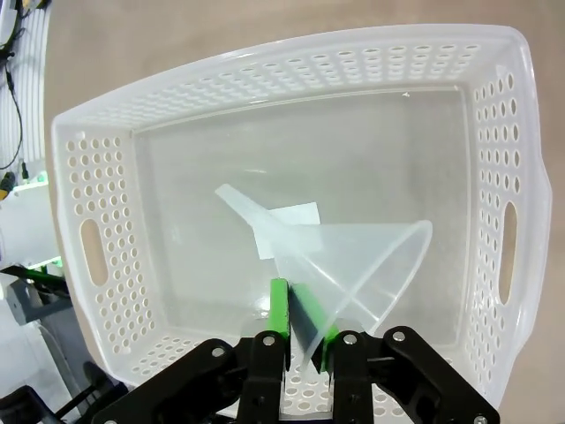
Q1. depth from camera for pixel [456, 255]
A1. About 19.4 cm.

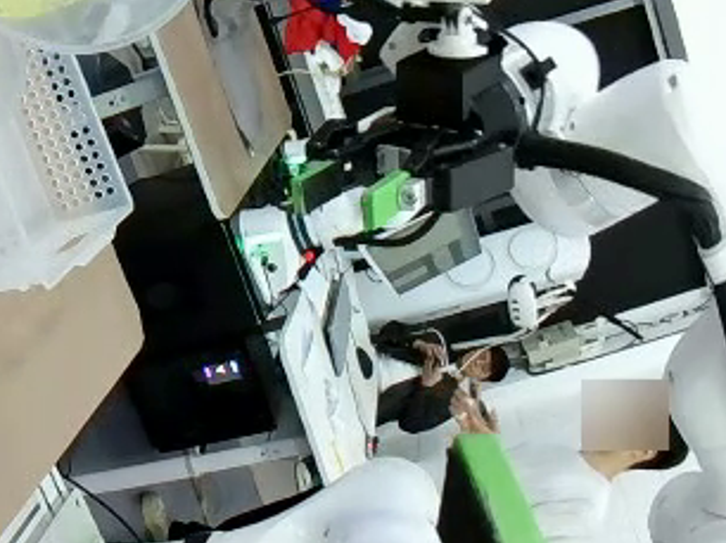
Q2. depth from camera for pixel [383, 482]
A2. About 80.1 cm.

